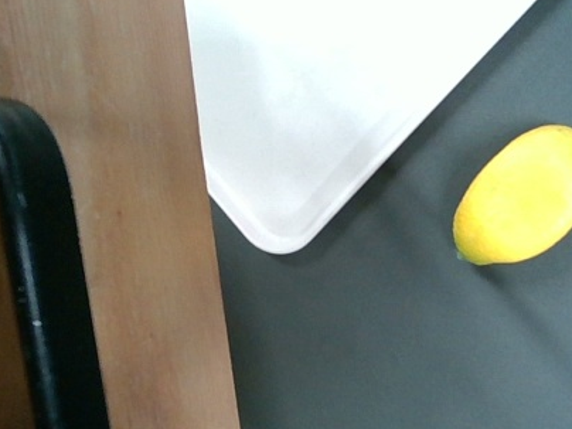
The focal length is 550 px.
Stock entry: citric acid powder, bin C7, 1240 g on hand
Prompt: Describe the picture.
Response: A yellow lemon lies on a dark grey surface near the corner of a white tray, with a wooden surface and a black bar on the left.

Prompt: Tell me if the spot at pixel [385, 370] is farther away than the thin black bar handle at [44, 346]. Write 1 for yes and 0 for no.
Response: 1

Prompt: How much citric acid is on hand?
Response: There are 1240 g of citric acid powder on hand.

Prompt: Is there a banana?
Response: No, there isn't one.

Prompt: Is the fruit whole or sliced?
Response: The fruit is whole.

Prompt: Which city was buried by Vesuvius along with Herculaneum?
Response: Pompeii was buried by the eruption in 79 AD.

